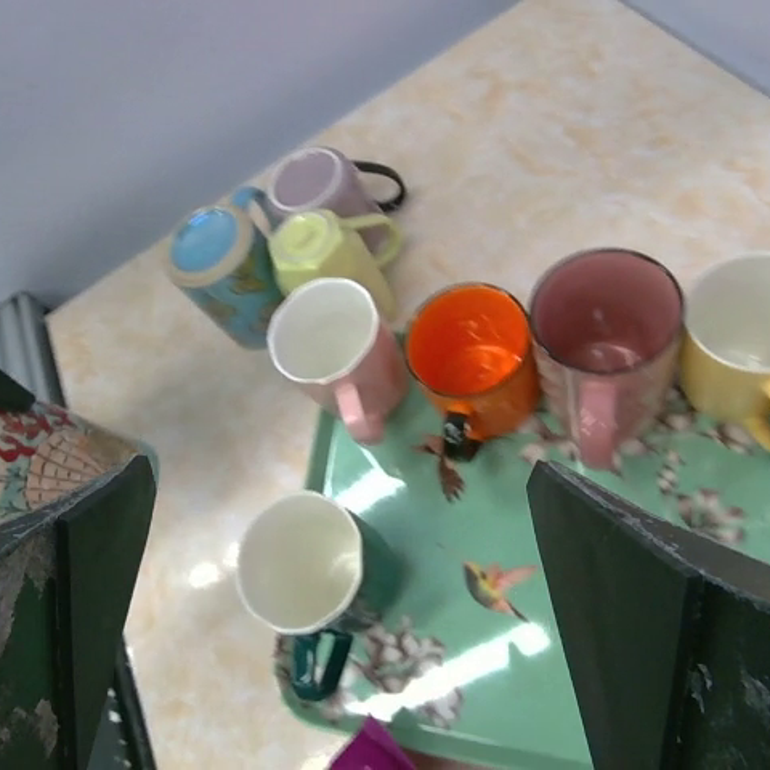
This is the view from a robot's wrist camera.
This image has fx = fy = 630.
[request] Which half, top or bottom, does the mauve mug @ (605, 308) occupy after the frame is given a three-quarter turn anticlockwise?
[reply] bottom
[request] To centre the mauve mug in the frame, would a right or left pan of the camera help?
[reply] right
